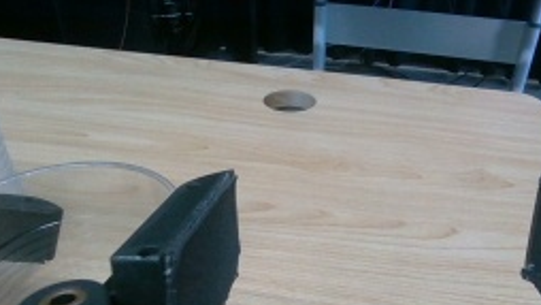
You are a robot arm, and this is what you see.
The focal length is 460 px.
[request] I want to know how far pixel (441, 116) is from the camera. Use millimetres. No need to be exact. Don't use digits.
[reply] four hundred fourteen millimetres
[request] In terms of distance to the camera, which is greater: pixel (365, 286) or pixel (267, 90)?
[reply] pixel (267, 90)
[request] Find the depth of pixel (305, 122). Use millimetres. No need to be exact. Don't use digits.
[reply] four hundred five millimetres
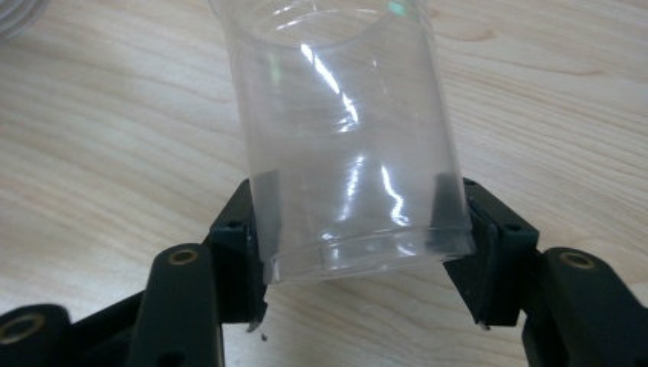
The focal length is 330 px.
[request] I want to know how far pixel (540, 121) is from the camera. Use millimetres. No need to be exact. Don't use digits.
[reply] one hundred seventy-five millimetres
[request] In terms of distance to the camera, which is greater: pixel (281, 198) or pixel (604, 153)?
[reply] pixel (604, 153)
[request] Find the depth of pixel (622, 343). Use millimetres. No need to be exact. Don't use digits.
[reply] forty-seven millimetres
